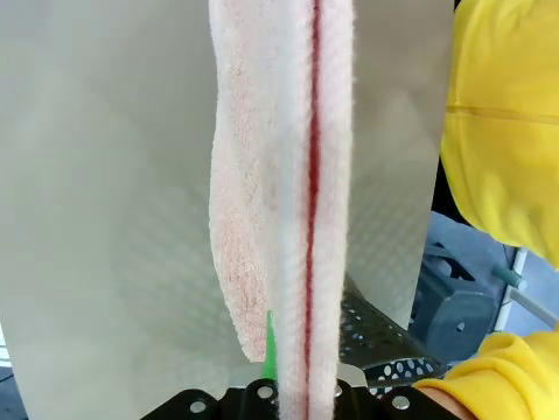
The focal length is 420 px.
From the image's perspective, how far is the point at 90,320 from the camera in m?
0.50

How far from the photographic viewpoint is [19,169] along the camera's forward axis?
431 mm

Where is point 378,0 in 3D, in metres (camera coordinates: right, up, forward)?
(0.123, 0.262, 0.473)

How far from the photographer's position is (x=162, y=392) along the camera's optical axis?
55.4 centimetres

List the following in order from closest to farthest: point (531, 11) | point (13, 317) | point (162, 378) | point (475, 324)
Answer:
point (531, 11)
point (13, 317)
point (162, 378)
point (475, 324)

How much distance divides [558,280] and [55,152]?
2352 mm

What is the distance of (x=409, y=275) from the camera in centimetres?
59.3

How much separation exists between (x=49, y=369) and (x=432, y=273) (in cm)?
116.3

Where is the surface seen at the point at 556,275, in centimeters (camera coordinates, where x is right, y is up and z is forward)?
(148.3, -33.6, 190.9)

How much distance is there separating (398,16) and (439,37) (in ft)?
0.22

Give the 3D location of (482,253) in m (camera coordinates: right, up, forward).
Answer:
(0.914, -0.189, 1.747)

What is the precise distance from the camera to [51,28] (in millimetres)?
398

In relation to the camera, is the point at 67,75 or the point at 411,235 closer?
the point at 67,75

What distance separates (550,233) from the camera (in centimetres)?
41.5

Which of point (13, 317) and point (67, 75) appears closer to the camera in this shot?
point (67, 75)

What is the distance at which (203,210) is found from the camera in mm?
498

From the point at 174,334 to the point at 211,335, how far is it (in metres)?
0.05

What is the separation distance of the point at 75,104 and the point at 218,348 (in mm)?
364

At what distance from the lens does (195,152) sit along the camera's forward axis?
47.7 cm

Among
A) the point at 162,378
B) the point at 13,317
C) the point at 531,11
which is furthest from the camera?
the point at 162,378

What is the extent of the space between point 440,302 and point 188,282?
3.129 feet

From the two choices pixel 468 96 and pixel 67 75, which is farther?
pixel 468 96

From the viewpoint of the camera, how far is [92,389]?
1.732 ft
